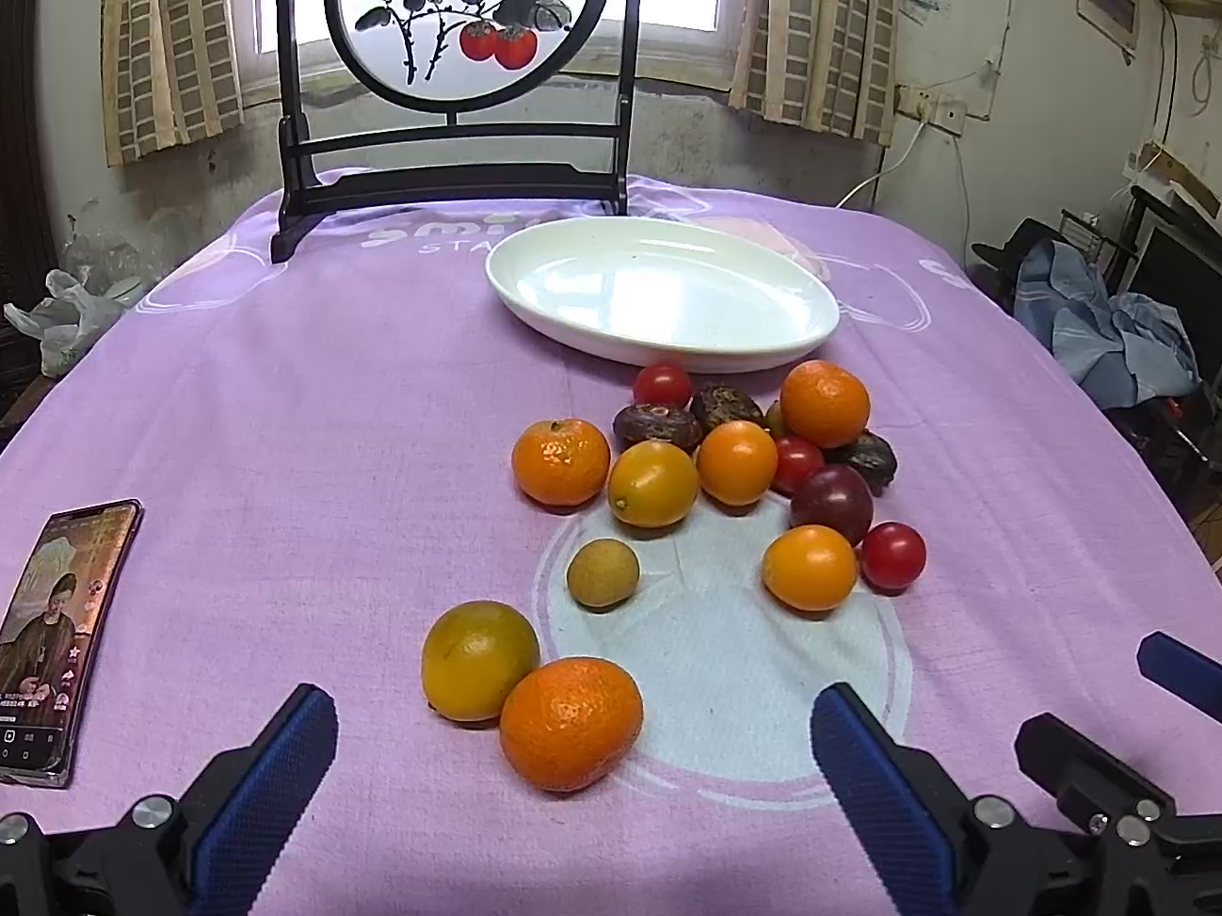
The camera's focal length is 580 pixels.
Quick one: tapping the cherry tomato at (892,553) to move it farther from the large orange mandarin at (572,718). right or left side, as seen in the image?
Answer:
Left
Scanning sideways across the image, starting from which edge, left or right, would the cherry tomato at (892,553) turn up later?
Answer:
Left
